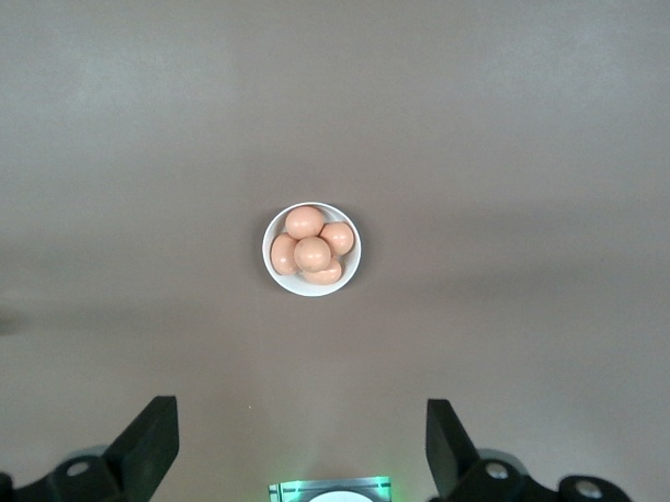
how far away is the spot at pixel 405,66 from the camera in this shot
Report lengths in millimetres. That's 506 millimetres.
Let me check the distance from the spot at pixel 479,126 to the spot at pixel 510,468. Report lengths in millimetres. The distance is about 493 millimetres.
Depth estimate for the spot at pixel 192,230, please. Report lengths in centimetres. About 55.6 centimetres from the camera.
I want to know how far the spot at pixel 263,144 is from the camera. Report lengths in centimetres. Roughly 52.8 centimetres from the viewpoint.
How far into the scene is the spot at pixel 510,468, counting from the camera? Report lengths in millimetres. Roughly 103 millimetres.
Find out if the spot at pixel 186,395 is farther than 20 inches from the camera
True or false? true
